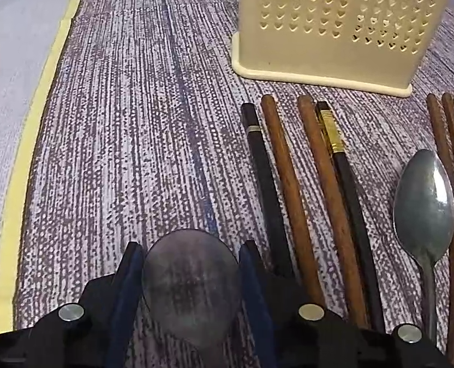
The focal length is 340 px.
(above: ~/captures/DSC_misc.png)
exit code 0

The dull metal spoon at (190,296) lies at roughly 113 mm from the camera.
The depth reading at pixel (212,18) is 259 mm.
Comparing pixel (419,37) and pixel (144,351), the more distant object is pixel (419,37).
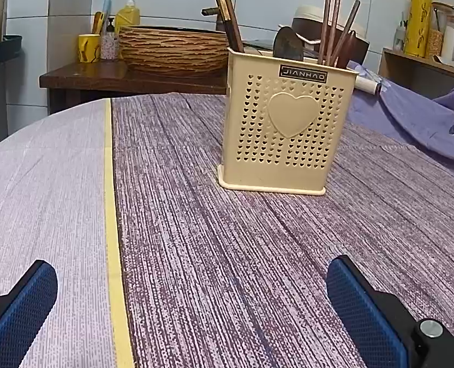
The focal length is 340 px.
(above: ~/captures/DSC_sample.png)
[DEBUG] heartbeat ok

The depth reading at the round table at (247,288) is 250 mm.
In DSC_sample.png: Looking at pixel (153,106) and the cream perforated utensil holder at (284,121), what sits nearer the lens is the cream perforated utensil holder at (284,121).
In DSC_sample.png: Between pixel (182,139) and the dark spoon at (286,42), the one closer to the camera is the dark spoon at (286,42).
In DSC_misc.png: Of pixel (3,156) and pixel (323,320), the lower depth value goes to pixel (323,320).
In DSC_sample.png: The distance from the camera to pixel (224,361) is 188 mm.
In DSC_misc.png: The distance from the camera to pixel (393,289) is 126 mm.
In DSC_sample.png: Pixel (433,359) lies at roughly 58 mm from the camera.
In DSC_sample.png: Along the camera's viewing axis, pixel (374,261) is 297 mm out.
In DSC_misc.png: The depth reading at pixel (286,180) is 154 mm.
